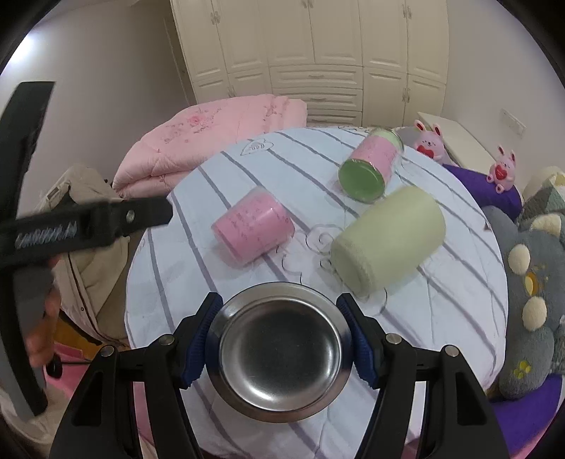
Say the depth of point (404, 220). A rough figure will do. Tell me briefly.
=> The photo places point (404, 220) at a depth of 6 inches.
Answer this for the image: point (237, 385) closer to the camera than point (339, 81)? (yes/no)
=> Yes
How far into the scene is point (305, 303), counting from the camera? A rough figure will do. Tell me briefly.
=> From the lens, point (305, 303) is about 3 inches away.
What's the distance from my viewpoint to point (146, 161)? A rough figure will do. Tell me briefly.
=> Measured from the camera, point (146, 161) is 32 inches away.
